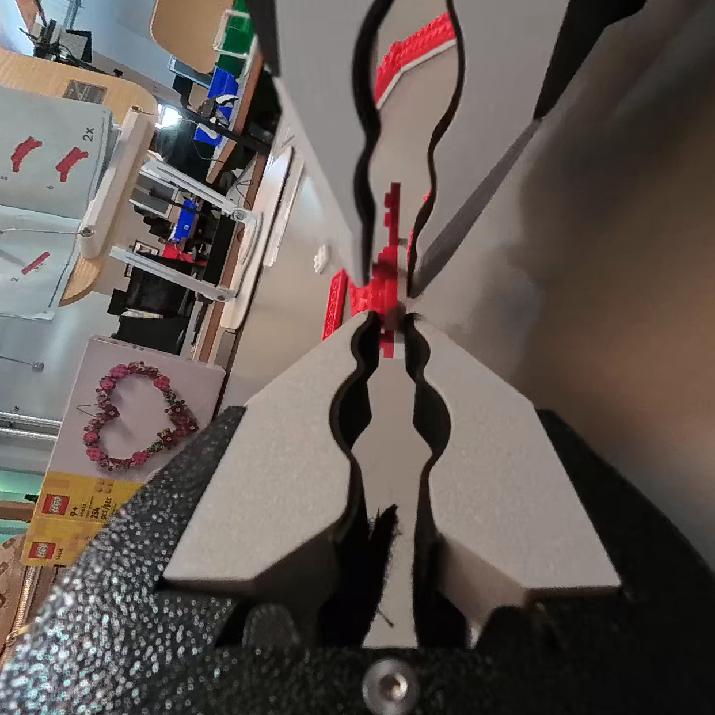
How far off is the small red lego assembly @ column 387, row 286 from whoever took this picture, in cm? Just the number. -> 13.8
Depth to pixel column 627, row 24, please. (in cm) Just the number. -> 13.8
Need depth of pixel column 646, row 48 from the camera. (in cm) Just the number. -> 12.9
